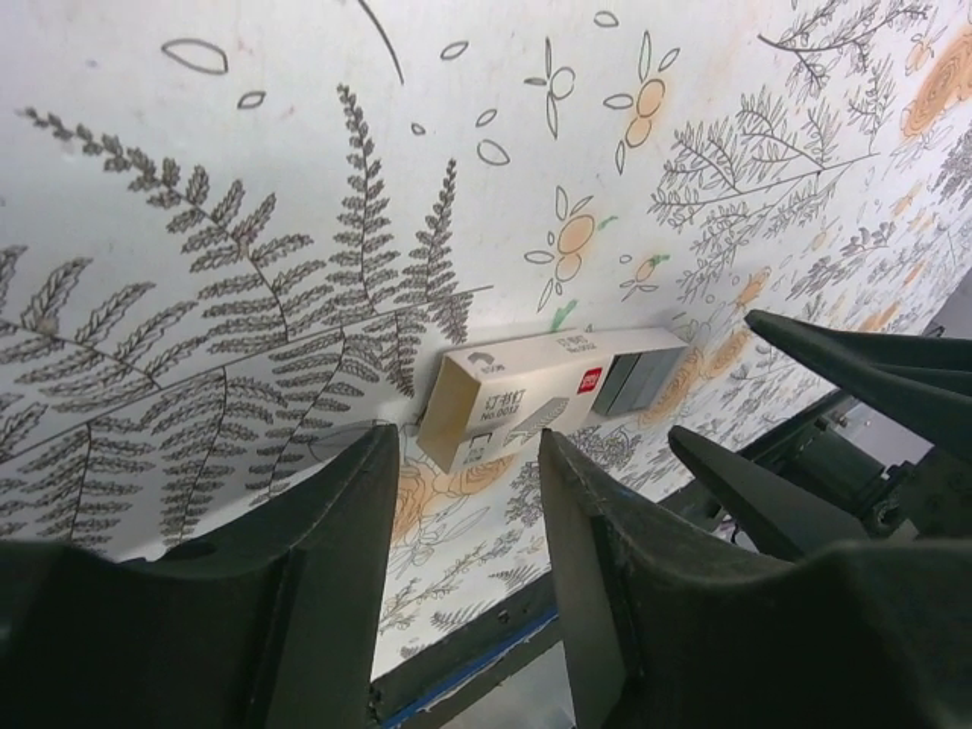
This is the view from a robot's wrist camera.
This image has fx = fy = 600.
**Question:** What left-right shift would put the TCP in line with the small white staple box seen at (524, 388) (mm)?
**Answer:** 14 millimeters right

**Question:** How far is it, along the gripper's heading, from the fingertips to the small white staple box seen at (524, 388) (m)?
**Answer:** About 0.013 meters

